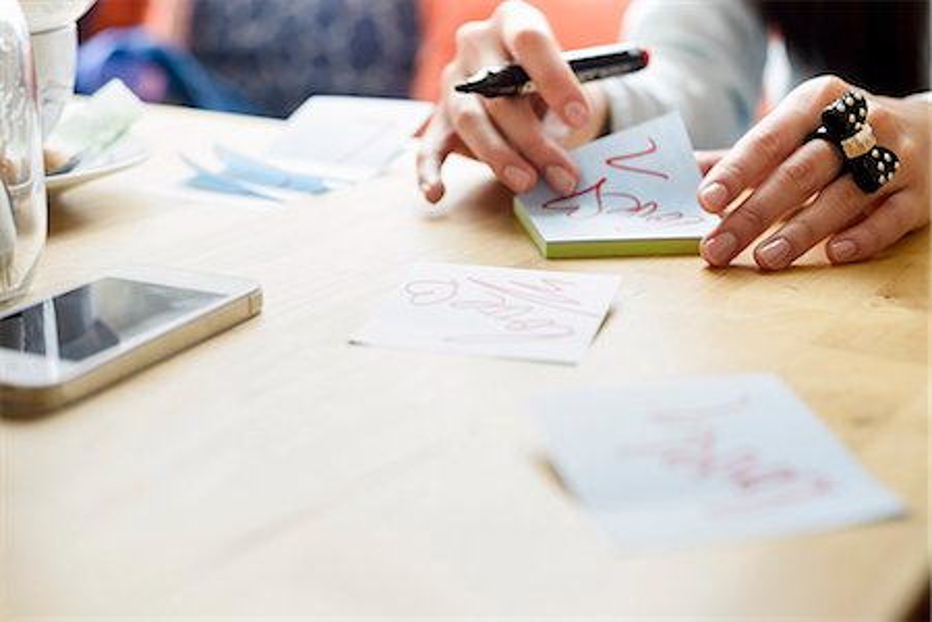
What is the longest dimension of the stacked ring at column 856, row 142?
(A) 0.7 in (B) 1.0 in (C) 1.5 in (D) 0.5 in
C
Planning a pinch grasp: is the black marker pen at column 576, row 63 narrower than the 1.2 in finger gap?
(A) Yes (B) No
A
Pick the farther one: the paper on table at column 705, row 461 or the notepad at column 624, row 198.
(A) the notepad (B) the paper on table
A
